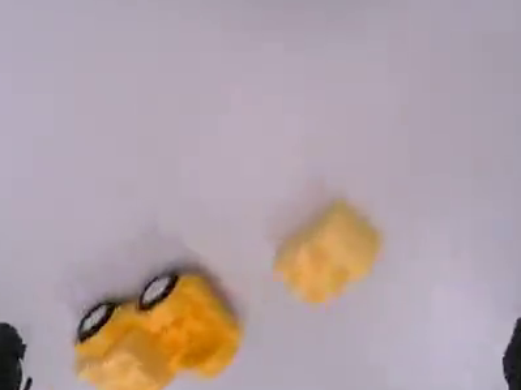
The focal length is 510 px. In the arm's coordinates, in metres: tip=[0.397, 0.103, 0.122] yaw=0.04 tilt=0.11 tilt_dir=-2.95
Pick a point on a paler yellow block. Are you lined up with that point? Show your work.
Paler yellow block: pixel (333, 253)
Where the gripper would land: (306, 82)
Error right in the image ~ 0.017 m
Error up in the image ~ -0.084 m
Image right, in the arm's axes = (cos(yaw), sin(yaw)) = (cos(0.04), sin(0.04)) = (0.999, 0.040)
Image up, in the arm's axes = (-sin(yaw), cos(yaw)) = (-0.040, 0.999)
Move = error right * image right + error up * image up = 0.017 * (0.999, 0.040) + (-0.084) * (-0.040, 0.999) = (0.020, -0.083) m
Target = tip + move = (0.397, 0.103) + (0.020, -0.083) = (0.417, 0.020) m
Length of the move = sqrt(0.020**2 + (-0.083)**2) = 0.085 m
Lined up (within 0.02 m)? 0.085 >= 0.02, so no
